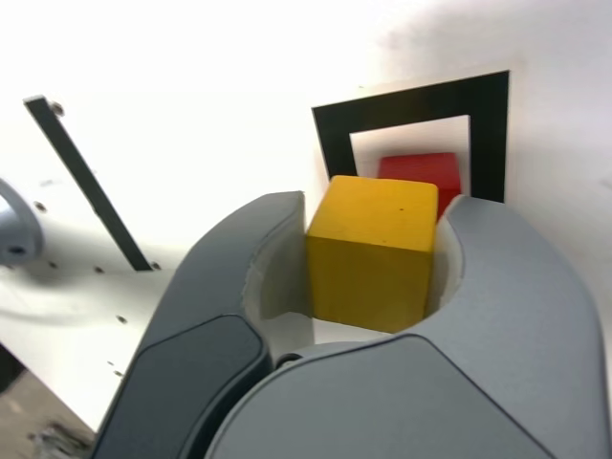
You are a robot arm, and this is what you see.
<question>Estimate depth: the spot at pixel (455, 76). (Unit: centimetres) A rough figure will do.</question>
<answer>around 18 centimetres</answer>
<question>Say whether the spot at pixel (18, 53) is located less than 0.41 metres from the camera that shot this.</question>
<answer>yep</answer>
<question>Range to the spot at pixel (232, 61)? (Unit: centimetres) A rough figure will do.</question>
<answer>around 20 centimetres</answer>
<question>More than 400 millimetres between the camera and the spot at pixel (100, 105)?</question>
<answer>nope</answer>
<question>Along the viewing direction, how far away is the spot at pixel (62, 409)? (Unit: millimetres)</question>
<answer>around 2578 millimetres</answer>
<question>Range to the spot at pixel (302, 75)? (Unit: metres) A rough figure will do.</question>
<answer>around 0.20 metres</answer>
